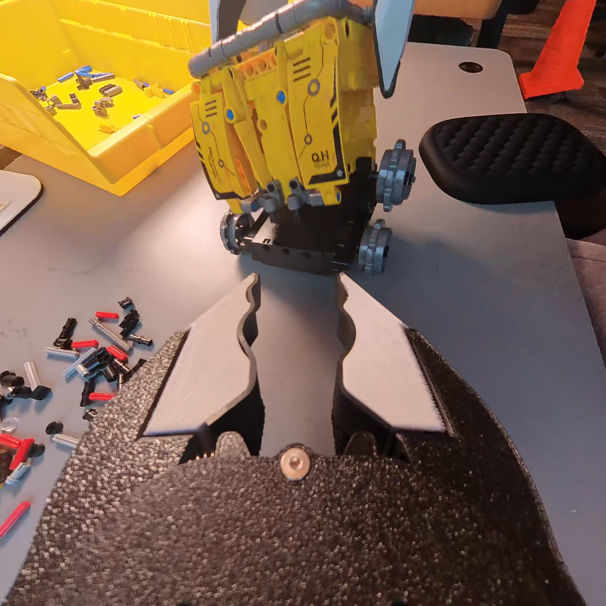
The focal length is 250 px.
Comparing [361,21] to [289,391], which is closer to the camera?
[361,21]

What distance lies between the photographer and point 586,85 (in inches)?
70.14

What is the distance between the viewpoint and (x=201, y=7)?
0.864ft

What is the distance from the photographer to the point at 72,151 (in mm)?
215

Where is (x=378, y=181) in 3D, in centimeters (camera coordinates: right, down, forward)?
(4.8, -7.7, 16.2)

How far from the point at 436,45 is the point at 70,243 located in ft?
2.00

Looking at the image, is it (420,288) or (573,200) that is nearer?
(420,288)

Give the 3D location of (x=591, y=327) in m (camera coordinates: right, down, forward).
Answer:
(0.218, 0.018, 0.192)

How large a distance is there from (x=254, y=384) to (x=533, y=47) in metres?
3.49

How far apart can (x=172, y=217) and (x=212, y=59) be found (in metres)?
0.15

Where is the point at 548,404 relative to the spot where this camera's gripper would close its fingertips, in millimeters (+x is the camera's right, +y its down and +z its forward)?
(161, 81, 15)

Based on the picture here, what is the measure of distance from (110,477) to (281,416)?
12.1 cm

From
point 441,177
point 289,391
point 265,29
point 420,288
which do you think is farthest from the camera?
point 441,177

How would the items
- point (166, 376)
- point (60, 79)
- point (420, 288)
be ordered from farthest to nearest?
1. point (60, 79)
2. point (420, 288)
3. point (166, 376)

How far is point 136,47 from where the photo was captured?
32.8 centimetres

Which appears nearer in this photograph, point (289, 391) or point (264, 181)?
point (264, 181)

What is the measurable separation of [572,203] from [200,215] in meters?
0.45

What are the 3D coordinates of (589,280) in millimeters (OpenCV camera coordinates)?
(245, -19, 217)

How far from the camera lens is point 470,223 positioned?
0.24 metres

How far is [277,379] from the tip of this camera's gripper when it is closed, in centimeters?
7.3

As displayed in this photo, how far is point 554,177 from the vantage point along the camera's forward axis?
245 mm

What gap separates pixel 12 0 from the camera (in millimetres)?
307

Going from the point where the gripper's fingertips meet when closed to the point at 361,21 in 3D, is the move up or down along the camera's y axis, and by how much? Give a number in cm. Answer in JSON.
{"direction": "up", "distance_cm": 11.8}

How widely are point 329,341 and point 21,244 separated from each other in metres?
0.29

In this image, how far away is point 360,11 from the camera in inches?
4.53

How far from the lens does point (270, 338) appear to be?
0.624 feet

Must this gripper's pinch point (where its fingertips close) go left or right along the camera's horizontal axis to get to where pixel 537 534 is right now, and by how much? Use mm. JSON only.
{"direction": "right", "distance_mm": 43}
